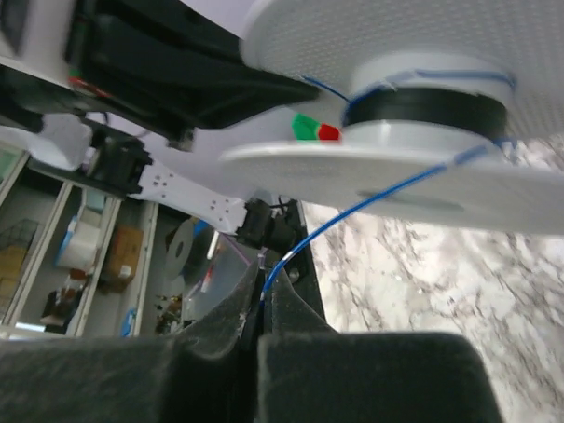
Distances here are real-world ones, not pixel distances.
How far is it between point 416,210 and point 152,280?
2.625m

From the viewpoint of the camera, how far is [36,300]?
2.234m

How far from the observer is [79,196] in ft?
8.780

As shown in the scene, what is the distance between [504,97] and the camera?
0.537ft

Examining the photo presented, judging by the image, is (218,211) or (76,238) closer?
(218,211)

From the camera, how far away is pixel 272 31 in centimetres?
16.7

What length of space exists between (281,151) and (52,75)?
0.120 meters

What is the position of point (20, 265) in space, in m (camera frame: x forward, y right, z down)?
(2.067, -1.494, 0.306)

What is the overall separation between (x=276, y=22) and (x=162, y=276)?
2.720m

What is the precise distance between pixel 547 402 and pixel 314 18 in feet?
1.266

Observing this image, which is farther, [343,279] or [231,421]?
[343,279]

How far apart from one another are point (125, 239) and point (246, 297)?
2.803 meters

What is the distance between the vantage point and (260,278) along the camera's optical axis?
4.56 inches

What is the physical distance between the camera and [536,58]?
0.150m

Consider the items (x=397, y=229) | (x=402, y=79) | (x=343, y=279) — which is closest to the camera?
(x=402, y=79)

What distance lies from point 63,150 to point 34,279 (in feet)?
6.639

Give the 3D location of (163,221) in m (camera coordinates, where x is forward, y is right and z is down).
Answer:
(2.983, -0.965, 0.081)

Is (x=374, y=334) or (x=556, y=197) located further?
(x=556, y=197)

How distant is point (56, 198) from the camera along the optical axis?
2.487m

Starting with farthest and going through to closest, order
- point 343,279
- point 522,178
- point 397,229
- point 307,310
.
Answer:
point 343,279 → point 397,229 → point 522,178 → point 307,310

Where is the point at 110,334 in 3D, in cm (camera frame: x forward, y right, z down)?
(244.5, -116.0, 82.9)

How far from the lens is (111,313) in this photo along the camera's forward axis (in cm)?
253.7

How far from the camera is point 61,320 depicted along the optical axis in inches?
87.98
